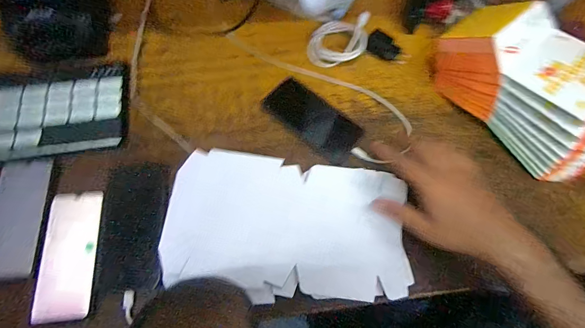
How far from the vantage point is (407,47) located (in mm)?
565

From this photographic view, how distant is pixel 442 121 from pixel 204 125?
385mm

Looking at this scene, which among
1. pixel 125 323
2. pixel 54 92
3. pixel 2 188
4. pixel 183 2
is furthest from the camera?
pixel 183 2

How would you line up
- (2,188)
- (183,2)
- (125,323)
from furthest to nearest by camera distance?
(183,2) → (2,188) → (125,323)

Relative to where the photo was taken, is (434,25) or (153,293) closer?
(153,293)

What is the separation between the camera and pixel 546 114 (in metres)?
0.400

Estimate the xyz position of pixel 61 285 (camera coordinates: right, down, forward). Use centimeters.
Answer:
(-29.2, 15.4, 39.3)

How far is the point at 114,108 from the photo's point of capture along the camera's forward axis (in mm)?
496

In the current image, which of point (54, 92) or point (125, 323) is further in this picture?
point (54, 92)

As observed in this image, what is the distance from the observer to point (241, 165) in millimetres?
458

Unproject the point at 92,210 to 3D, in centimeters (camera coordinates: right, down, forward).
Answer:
(-27.4, 6.4, 42.6)

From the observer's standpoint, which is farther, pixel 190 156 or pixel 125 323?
pixel 190 156

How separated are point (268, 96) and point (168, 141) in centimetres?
17.4

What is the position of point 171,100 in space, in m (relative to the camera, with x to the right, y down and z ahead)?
(-0.197, -0.104, 0.509)

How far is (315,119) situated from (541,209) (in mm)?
364

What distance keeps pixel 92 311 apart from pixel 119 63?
380mm

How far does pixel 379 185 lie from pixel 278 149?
162mm

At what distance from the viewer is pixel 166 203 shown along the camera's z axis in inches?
17.04

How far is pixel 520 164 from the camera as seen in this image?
0.464 metres

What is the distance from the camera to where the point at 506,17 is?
16.55 inches

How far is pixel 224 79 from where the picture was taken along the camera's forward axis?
1.733 feet

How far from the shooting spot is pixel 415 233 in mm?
423

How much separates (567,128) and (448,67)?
175mm
